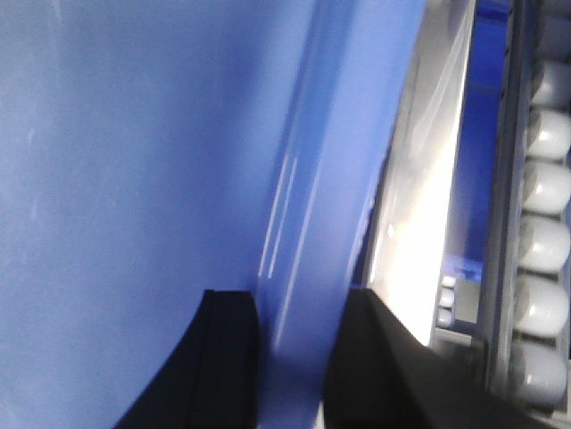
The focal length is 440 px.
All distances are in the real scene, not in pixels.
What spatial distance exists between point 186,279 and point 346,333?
104 mm

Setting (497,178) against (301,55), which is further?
(497,178)

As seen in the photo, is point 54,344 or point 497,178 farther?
point 497,178

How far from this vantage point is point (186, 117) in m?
0.186

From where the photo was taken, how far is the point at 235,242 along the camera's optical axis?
18.3 centimetres

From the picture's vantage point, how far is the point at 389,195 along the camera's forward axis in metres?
0.217

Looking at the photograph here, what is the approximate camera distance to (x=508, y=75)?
28.9cm

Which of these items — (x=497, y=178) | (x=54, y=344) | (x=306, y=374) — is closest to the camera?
(x=306, y=374)

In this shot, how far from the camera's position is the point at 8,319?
171mm

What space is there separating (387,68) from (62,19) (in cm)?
15.3

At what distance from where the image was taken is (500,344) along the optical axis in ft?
0.749

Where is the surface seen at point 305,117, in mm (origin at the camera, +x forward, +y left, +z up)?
(169, -8, 32)

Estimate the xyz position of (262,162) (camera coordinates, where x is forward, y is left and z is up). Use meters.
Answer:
(0.185, 0.009, 0.016)

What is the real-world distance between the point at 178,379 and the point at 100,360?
0.119m

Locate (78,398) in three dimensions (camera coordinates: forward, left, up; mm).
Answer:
(172, 80, -77)

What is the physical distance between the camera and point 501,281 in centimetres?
24.3

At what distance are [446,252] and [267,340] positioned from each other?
163 millimetres

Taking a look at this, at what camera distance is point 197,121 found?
187 mm

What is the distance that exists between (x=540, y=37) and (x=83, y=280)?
31.2 centimetres

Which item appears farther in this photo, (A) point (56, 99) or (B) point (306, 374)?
(A) point (56, 99)

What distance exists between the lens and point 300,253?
0.093 metres

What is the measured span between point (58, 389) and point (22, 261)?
5.2cm

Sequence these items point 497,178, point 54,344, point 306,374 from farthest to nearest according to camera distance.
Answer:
point 497,178 → point 54,344 → point 306,374
